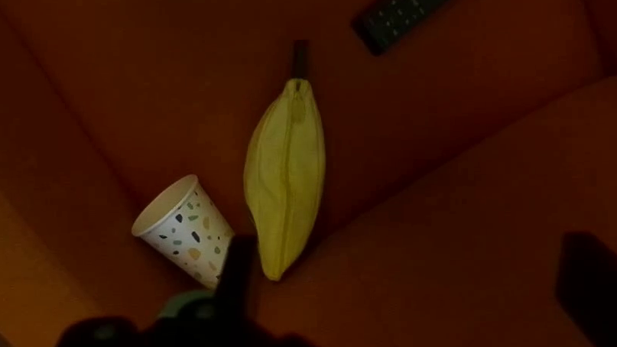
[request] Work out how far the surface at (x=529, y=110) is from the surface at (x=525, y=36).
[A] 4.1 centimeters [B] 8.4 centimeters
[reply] B
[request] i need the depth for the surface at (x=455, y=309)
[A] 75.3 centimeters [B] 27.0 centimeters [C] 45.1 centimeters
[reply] C
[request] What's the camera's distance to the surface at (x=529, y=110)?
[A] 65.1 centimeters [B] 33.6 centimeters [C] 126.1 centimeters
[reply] A
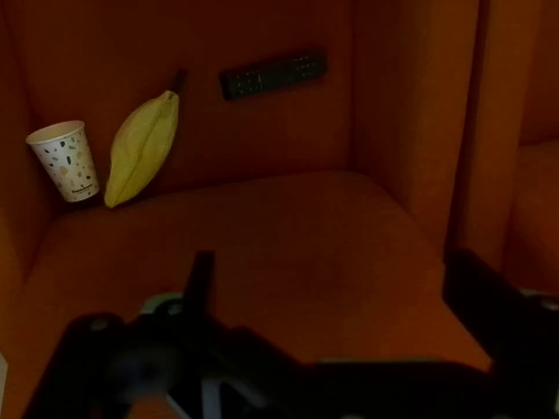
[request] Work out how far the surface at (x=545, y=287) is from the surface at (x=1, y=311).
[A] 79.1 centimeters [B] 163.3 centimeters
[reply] A
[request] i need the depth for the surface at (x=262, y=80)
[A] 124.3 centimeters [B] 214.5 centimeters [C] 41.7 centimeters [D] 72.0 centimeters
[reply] D
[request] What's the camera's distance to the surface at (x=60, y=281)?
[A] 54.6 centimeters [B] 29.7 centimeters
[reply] A
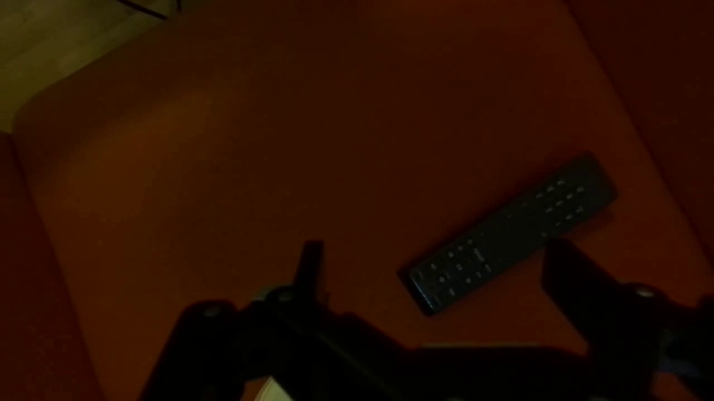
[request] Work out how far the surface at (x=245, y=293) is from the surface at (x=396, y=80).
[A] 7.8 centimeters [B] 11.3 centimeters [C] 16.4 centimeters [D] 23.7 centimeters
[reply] D
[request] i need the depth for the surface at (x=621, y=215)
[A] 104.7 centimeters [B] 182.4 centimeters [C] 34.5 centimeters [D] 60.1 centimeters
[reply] C
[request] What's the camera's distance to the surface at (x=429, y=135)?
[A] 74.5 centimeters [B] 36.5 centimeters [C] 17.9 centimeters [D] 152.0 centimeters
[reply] B
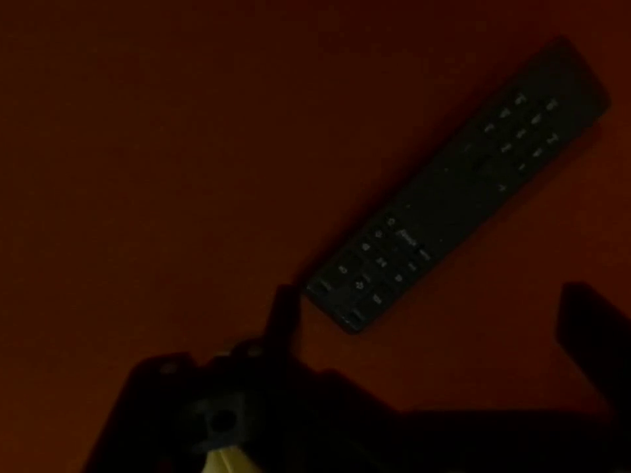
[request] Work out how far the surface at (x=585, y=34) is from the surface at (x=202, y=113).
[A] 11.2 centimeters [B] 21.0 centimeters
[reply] B
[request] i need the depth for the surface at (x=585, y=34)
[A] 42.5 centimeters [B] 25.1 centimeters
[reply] B
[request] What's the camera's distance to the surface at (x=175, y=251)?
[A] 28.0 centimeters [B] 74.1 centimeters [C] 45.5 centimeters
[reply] A
